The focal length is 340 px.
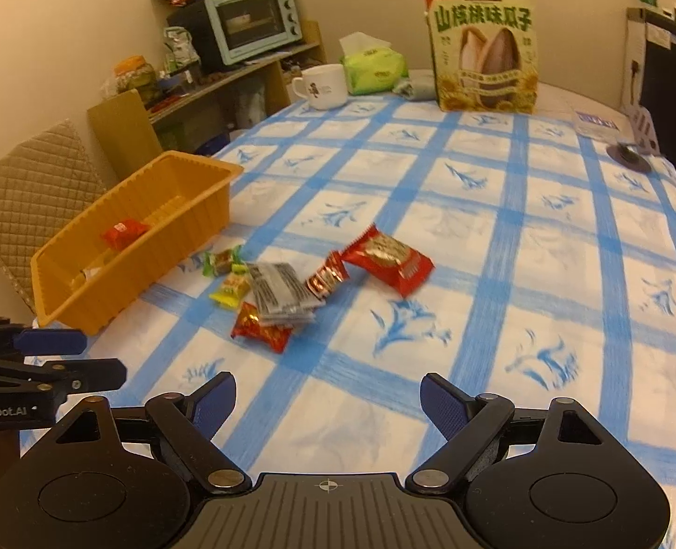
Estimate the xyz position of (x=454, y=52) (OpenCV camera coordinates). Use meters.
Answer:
(0.196, -0.373, 0.473)

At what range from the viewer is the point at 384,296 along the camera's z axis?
0.934ft

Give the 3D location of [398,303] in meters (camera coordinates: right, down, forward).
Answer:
(0.048, 0.023, 0.277)

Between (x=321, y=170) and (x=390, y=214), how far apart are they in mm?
147

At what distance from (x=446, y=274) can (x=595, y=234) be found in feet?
0.604

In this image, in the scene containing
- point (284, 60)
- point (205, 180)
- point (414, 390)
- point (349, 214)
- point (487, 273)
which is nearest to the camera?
point (414, 390)

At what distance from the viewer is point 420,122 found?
53.3cm

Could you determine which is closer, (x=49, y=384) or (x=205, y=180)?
(x=49, y=384)

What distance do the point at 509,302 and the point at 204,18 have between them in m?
1.280

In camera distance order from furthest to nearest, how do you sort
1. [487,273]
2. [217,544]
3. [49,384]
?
[487,273], [49,384], [217,544]

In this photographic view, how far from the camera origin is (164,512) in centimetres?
4.2

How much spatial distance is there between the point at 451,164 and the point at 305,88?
1.311 feet

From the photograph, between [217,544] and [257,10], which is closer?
[217,544]

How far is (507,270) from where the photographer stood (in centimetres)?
28.2

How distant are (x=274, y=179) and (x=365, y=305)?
26.4 centimetres

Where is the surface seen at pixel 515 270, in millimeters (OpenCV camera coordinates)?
(157, -5, 282)

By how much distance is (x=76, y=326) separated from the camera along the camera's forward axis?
0.916 feet

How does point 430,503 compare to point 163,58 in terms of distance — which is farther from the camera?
point 163,58

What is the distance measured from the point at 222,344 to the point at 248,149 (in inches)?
15.89

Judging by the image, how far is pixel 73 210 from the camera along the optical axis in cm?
82.0

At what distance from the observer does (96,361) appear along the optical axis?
0.159 m

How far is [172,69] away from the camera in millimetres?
1061

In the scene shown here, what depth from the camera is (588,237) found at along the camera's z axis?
0.294 meters
